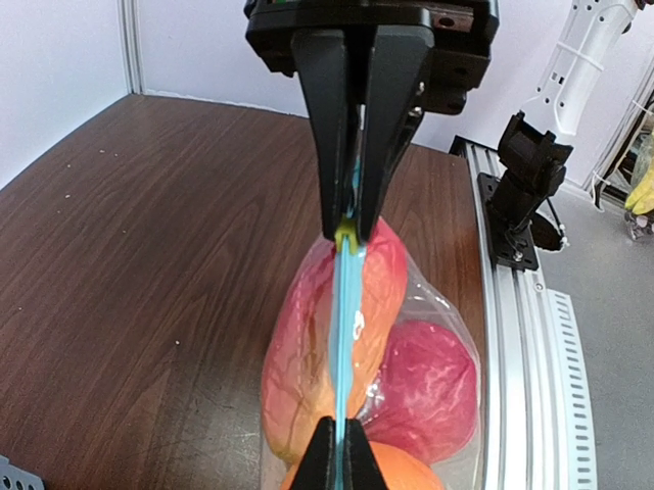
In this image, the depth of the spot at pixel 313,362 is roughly 10.7 centimeters.
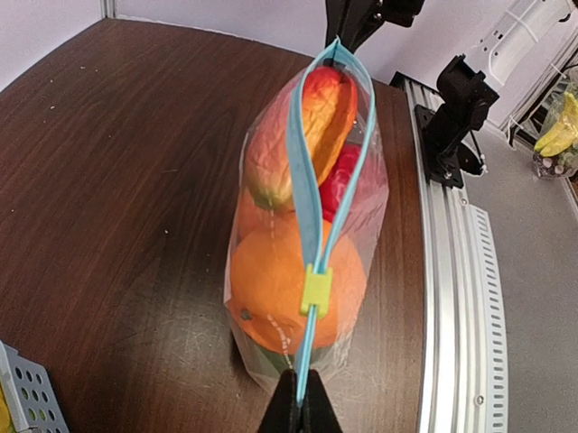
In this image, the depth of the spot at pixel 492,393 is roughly 25.4 centimeters.
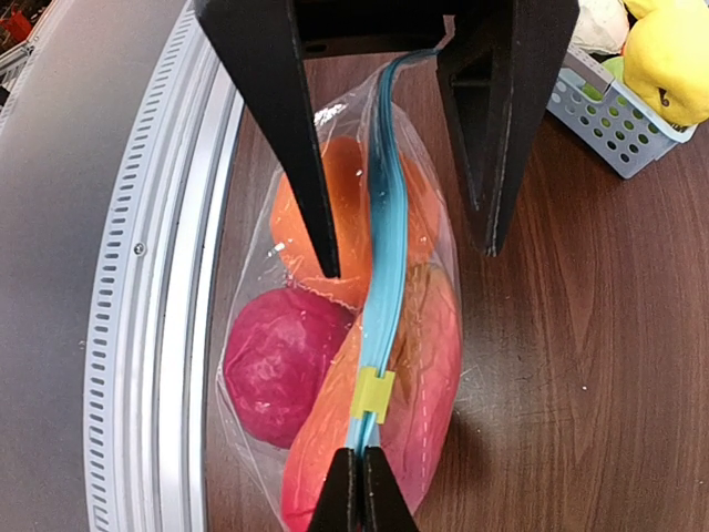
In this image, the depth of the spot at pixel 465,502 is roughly 21.3 centimeters.
